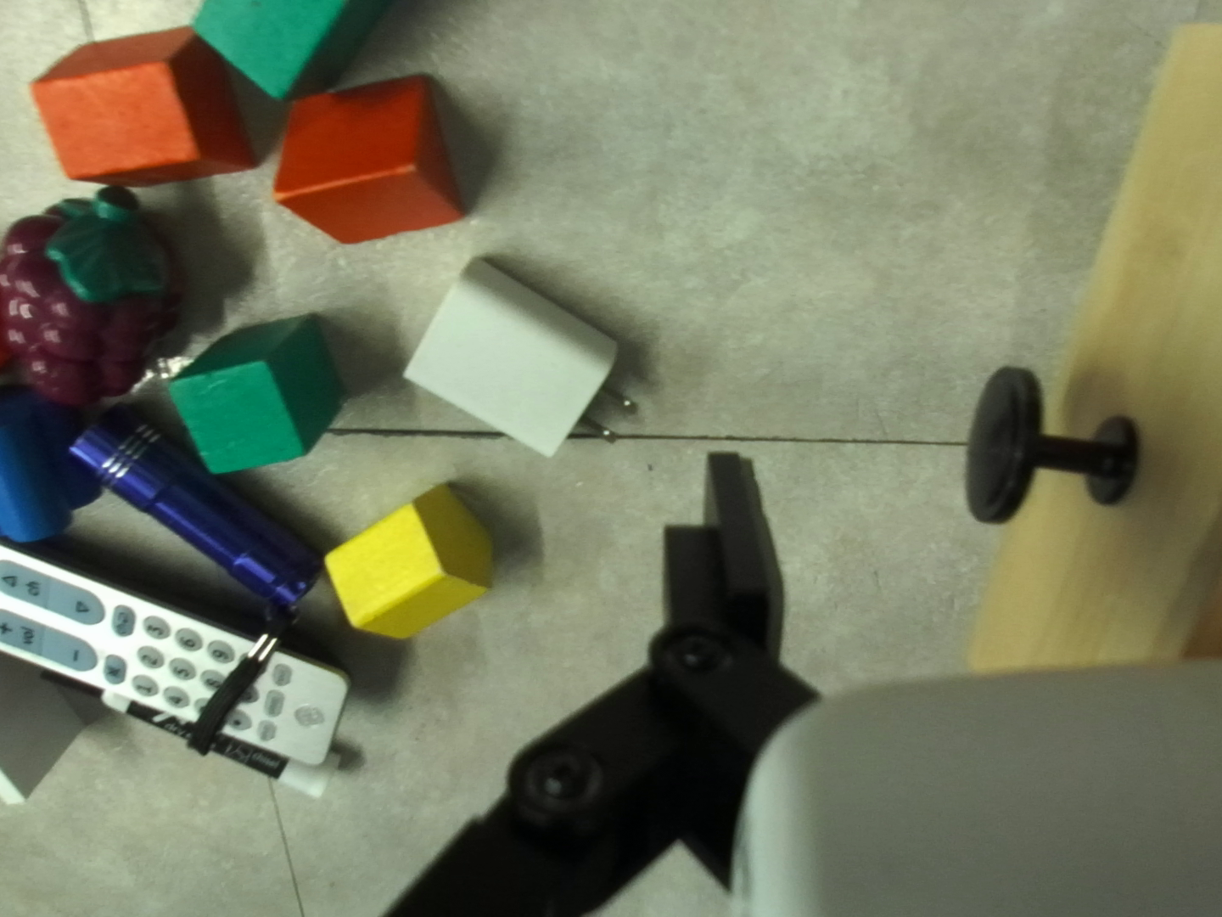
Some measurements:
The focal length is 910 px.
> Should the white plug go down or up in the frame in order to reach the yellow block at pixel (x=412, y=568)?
Down.
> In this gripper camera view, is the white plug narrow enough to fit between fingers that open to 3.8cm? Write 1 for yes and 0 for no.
0
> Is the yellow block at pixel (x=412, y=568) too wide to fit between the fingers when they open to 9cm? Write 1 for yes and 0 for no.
0
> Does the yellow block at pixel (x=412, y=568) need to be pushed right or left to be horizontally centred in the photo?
Right.
